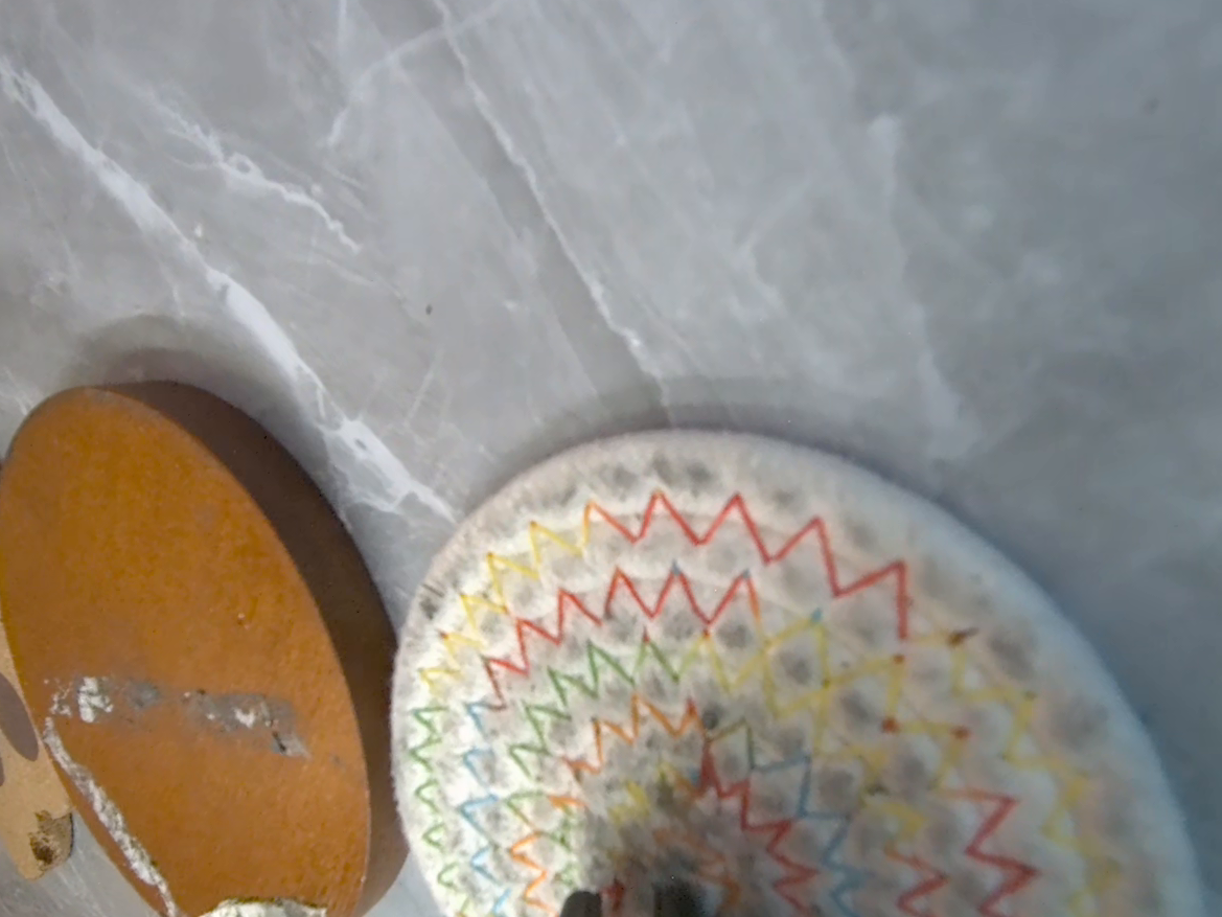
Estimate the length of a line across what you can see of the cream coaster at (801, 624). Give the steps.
Actual size ≈ 10.2 cm
Edges: (399, 803), (1171, 803)
Size in the image = 1171 - 399 = 772 px
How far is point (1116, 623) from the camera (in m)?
0.07
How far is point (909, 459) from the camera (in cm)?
7.5
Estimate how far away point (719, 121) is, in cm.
7.6
